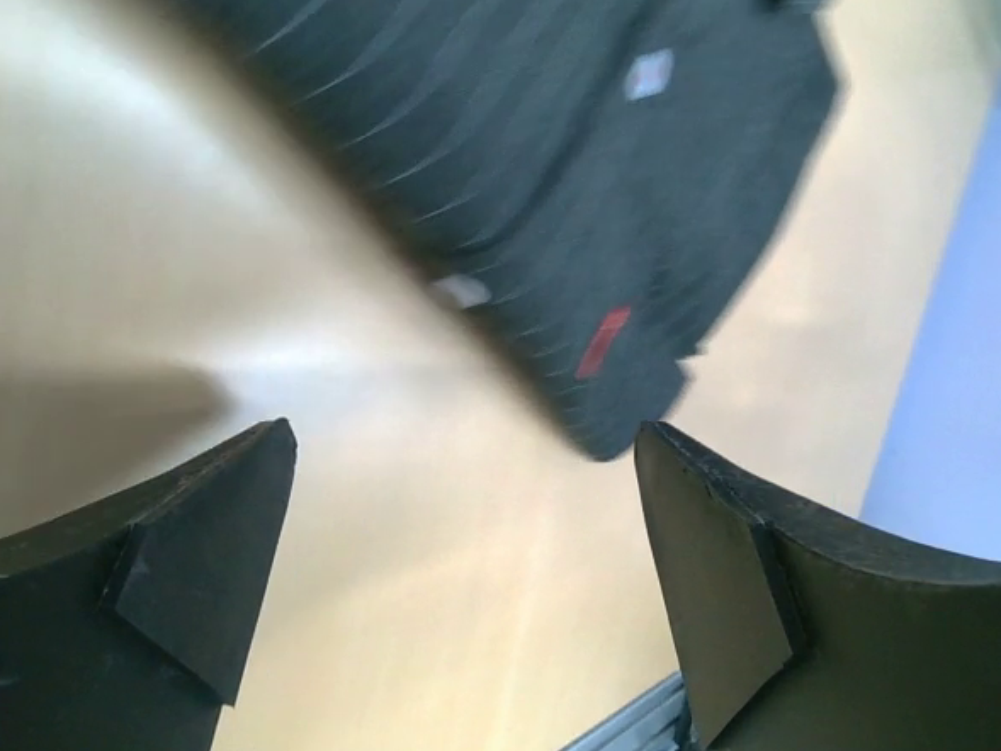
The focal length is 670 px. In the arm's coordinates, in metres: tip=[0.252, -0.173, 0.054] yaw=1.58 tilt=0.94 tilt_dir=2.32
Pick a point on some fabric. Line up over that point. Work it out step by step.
Fabric: at (583, 124)
Spot straight below the gripper: (356, 390)
Offset right in the picture ≈ 0.051 m
Offset up in the picture ≈ 0.067 m
Picture right, in the arm's axes = (cos(yaw), sin(yaw)) = (cos(1.58), sin(1.58)) = (-0.009, 1.000)
Picture up, in the arm's axes = (-sin(yaw), cos(yaw)) = (-1.000, -0.009)
Move = offset right · picture right + offset up · picture up = 0.051 · (-0.009, 1.000) + 0.067 · (-1.000, -0.009) = (-0.067, 0.050) m
New position = tip + move = (0.252, -0.173) + (-0.067, 0.050) = (0.185, -0.123) m
Distance to move = √((-0.067)² + 0.050²) = 0.084 m
Lined up to begin with (within 0.02 m)? 0.084 ≥ 0.02, so no
